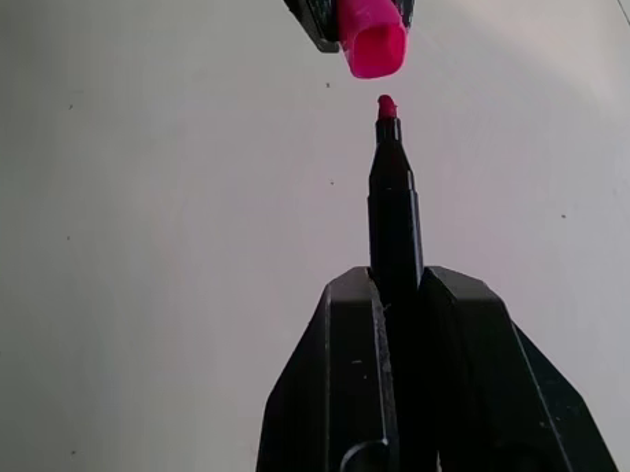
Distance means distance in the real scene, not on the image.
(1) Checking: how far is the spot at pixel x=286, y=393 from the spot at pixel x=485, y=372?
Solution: 2.4 cm
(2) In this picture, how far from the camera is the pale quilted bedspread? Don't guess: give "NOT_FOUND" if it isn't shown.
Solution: NOT_FOUND
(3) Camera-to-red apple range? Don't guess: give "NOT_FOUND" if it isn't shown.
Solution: NOT_FOUND
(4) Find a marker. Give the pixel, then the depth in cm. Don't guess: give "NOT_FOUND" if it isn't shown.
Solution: x=391, y=203, 9.9 cm
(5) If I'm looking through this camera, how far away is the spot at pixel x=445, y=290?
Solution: 8.0 cm
